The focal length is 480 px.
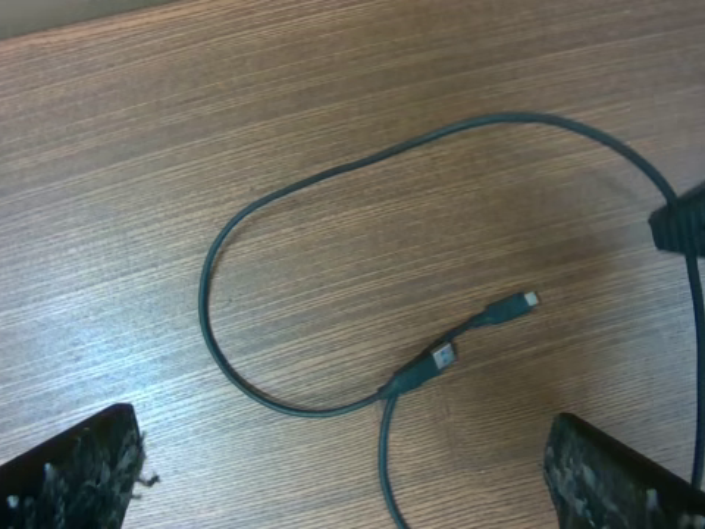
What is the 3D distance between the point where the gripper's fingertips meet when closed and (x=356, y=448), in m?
0.186

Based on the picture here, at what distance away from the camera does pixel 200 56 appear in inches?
12.28

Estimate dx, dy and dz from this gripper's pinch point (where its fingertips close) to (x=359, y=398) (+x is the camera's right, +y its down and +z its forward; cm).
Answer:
(0.5, 4.3, 17.8)

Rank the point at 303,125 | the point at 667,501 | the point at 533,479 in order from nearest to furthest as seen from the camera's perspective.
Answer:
the point at 667,501 → the point at 533,479 → the point at 303,125

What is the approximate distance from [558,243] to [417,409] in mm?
131

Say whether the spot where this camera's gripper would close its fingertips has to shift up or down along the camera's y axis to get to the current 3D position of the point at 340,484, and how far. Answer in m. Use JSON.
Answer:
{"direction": "down", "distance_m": 0.089}

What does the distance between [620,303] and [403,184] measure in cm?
14.8

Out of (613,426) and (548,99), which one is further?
(548,99)

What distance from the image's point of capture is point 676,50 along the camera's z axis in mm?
312

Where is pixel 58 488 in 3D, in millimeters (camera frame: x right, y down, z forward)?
(-44, 33, 69)

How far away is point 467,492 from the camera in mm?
264

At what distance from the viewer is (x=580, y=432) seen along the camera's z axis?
0.083 metres

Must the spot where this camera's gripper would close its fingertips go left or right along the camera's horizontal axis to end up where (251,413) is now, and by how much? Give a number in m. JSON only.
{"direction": "left", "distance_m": 0.056}

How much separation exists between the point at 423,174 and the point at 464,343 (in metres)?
0.106

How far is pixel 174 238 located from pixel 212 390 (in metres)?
0.094

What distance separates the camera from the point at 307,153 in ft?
0.983

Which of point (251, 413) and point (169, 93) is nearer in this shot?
point (251, 413)

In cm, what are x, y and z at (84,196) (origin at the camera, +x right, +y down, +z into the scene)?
(-16.8, -4.3, 29.5)

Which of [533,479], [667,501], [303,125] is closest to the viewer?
[667,501]

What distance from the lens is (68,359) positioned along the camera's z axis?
0.909 feet

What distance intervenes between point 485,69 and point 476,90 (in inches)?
0.63

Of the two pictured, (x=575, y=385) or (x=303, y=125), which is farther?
(x=303, y=125)

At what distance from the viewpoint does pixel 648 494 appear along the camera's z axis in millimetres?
65

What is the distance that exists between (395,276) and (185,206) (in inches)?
5.36

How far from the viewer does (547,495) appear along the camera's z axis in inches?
10.37

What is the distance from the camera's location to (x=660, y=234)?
0.201m

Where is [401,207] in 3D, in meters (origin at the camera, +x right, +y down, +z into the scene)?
(0.030, -0.035, 0.293)
